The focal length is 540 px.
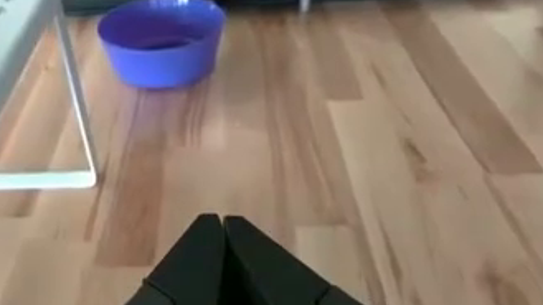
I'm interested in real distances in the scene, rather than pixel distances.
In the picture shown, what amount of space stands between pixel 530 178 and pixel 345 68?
184 mm

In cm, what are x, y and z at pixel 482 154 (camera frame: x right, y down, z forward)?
(15.1, 0.1, 42.2)

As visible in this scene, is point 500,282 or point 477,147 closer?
point 500,282

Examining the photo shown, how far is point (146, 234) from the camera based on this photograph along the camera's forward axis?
34.5 cm

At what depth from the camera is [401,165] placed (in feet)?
1.34

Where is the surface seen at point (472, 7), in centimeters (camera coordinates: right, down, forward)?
(21.2, -15.7, 61.7)

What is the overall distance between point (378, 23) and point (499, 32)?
0.374 feet

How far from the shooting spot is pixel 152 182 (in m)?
0.39

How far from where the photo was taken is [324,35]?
1.851 feet

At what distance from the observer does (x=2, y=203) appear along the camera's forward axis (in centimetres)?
36.0

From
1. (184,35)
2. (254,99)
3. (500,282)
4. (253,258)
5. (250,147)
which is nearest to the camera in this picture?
(253,258)

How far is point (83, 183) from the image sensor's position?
14.89 inches

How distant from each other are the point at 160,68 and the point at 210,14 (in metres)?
0.09

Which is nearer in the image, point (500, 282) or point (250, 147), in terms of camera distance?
point (500, 282)

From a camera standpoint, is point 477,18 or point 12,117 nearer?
point 12,117

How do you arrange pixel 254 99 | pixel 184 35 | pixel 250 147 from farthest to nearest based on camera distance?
1. pixel 184 35
2. pixel 254 99
3. pixel 250 147

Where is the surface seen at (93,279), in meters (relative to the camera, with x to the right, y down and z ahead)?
(-0.110, 0.078, 0.315)

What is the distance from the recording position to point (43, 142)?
0.42 m

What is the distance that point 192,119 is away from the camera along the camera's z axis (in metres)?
0.45

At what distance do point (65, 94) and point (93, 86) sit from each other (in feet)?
0.09

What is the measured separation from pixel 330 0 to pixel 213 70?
0.19m

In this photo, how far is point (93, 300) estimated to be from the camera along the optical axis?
303 millimetres
